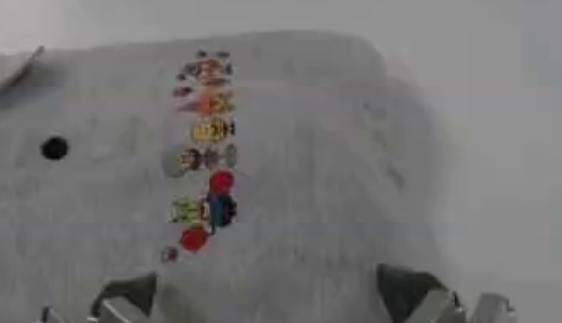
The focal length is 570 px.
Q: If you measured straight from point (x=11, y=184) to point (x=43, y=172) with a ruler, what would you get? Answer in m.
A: 0.016 meters
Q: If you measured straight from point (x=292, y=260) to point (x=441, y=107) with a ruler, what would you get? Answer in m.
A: 0.145 meters
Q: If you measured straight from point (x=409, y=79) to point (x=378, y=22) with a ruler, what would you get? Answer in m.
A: 0.067 meters
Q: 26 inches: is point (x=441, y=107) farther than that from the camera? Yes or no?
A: no
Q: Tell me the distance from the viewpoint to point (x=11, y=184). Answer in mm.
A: 268 millimeters
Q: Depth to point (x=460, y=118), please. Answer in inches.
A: 12.6 inches
